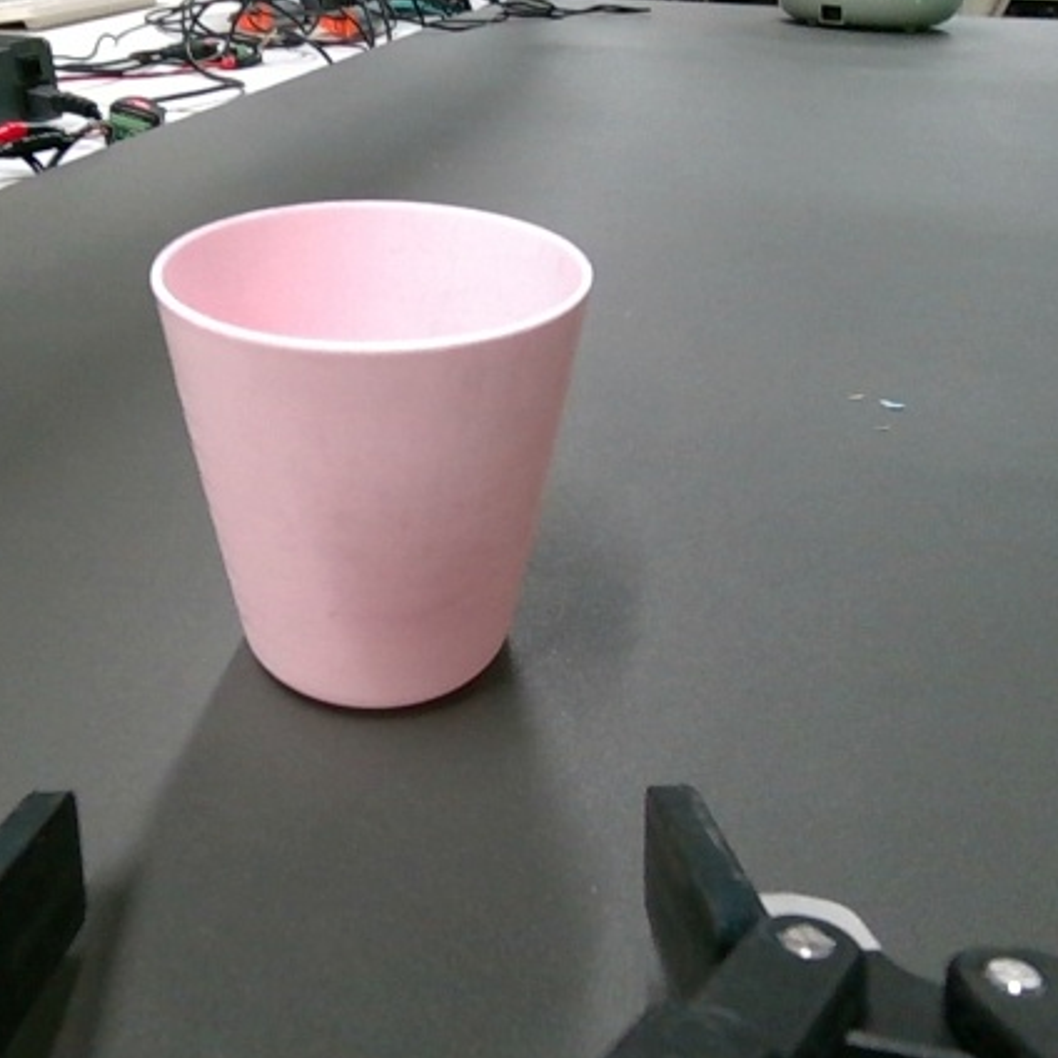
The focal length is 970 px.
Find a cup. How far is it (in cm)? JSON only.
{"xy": [375, 452], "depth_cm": 14.8}
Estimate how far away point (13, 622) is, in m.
0.209
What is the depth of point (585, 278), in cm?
16.3
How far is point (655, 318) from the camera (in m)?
0.372
